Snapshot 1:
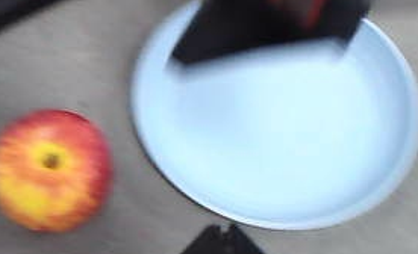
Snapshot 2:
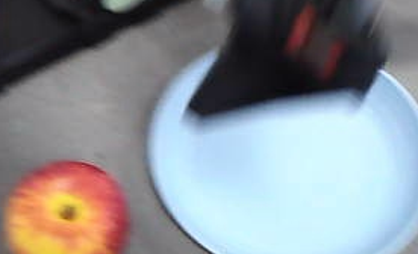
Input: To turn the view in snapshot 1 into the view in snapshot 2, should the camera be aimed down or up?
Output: up
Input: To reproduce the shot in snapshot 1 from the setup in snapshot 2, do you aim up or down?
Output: down
